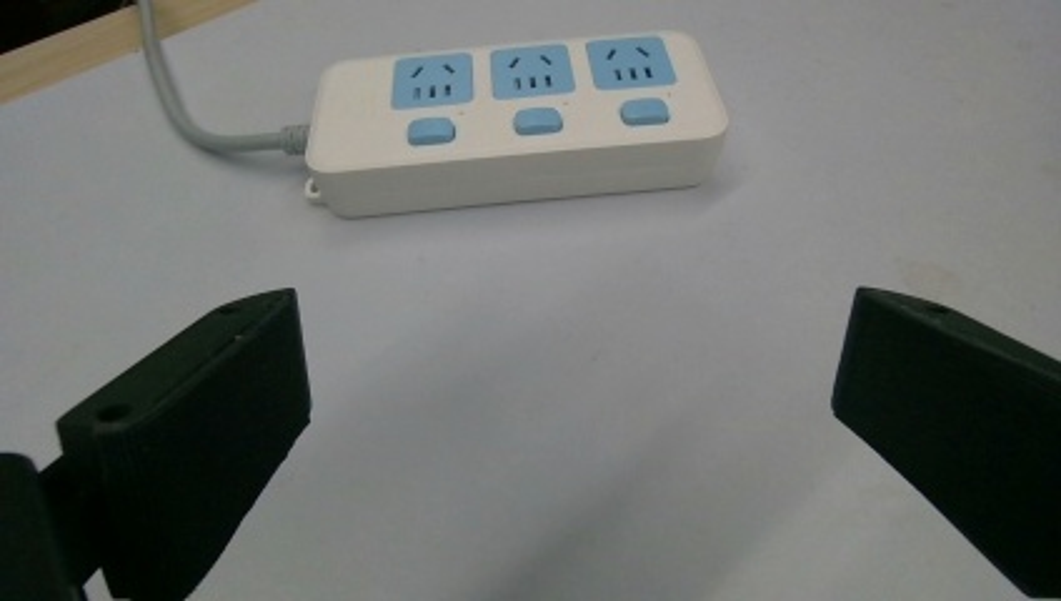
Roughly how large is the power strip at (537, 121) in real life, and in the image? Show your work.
Physical size ≈ 16.7 cm
Edge pixels: (309, 143), (722, 104)
Apparent size = √((722 − 309)² + (143 − 104)²) = 415 px
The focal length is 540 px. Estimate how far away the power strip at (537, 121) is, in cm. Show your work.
Depth = focal length × physical size ÷ apparent size = 540 × 16.7 ÷ 415 = 21.7 cm
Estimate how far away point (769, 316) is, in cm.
19.6
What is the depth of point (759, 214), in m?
0.222
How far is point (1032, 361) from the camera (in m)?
0.066
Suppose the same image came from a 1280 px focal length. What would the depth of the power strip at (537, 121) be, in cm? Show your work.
Depth = focal length × physical size ÷ apparent size = 1280 × 16.7 ÷ 415 = 51.5 cm
